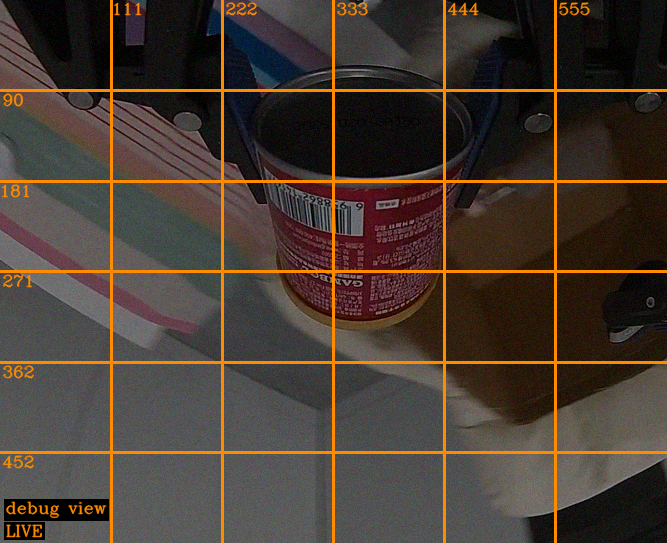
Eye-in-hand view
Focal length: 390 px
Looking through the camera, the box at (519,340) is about 42.9 centimeters away.
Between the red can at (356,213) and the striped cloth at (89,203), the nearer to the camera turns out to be the red can.
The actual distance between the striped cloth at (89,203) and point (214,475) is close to 97.7 centimeters.
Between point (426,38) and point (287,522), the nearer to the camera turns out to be point (426,38).
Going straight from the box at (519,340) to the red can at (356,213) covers 42.4 centimeters.
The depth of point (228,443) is 115.7 centimeters.
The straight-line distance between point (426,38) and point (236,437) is 124.5 centimeters.
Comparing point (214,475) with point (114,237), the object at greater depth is point (214,475).
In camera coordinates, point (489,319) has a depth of 47.2 centimeters.
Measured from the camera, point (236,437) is 119.3 centimeters away.
